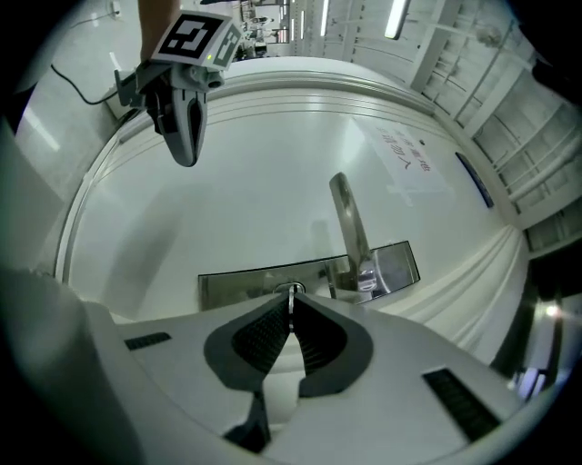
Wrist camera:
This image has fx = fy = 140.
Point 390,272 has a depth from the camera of 7.0 inches.
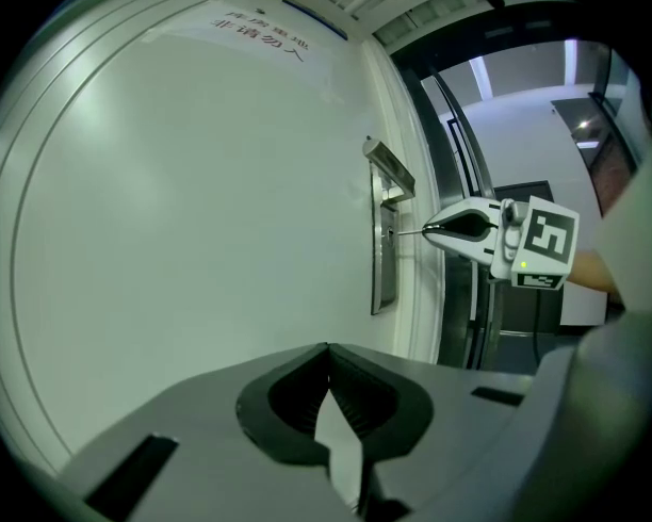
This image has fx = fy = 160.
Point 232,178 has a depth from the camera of 5.0 inches.
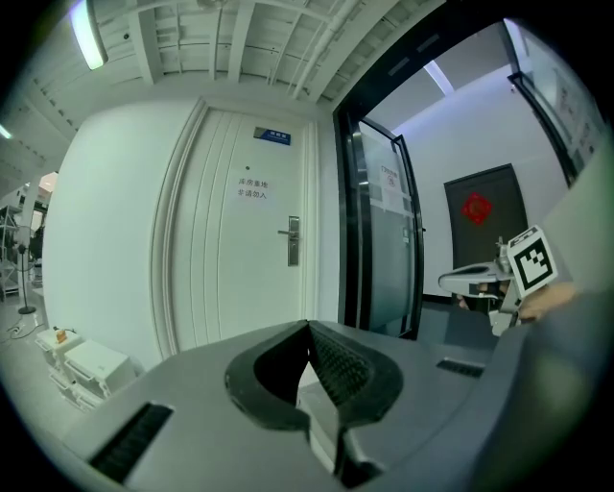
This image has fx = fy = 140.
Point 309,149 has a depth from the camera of 42.1 inches.
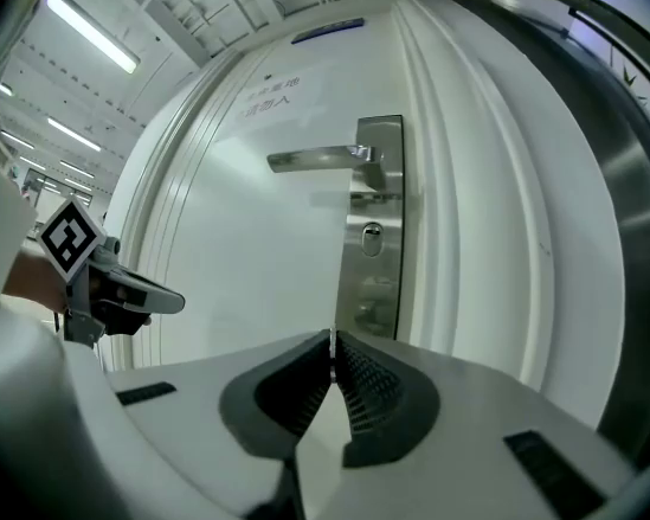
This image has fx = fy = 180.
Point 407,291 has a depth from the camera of 7.0 inches.
